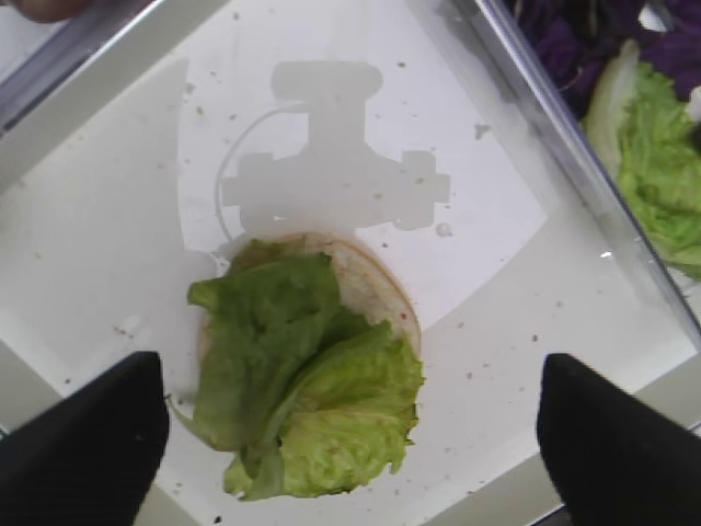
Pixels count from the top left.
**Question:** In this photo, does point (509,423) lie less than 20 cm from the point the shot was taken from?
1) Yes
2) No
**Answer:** 2

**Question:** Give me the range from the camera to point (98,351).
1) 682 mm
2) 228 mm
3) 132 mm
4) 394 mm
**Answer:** 2

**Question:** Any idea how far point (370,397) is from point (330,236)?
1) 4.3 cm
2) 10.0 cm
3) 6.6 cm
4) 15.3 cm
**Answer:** 3

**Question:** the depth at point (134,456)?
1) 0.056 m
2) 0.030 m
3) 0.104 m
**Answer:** 3

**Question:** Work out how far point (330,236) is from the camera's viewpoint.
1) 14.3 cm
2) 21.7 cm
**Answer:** 2

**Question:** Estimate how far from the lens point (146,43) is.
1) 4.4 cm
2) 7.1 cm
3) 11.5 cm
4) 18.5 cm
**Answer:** 4

